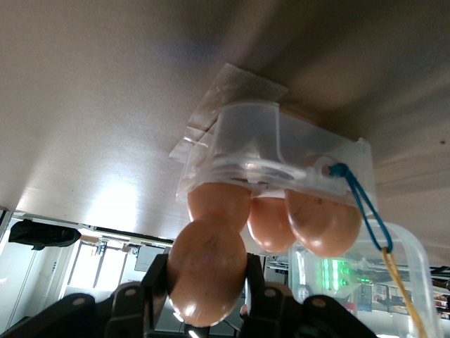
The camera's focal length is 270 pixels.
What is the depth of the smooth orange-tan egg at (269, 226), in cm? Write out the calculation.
Physical size: about 4.0 cm
Endpoints: (261, 197), (277, 252)
Size in pixels = sqrt((277 - 261)^2 + (252 - 197)^2) = 57 px
Depth = focal length * physical size / size in pixels = 270 * 4.0 / 57 = 18.9 cm
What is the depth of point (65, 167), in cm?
30.7
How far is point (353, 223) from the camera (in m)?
0.14
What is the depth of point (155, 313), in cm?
12.6
